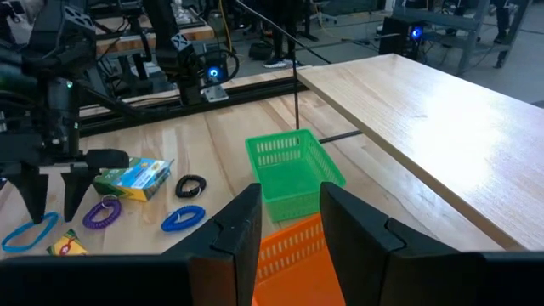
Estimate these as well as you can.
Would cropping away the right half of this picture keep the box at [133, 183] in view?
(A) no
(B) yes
(B) yes
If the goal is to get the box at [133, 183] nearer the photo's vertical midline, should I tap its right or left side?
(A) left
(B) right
(A) left
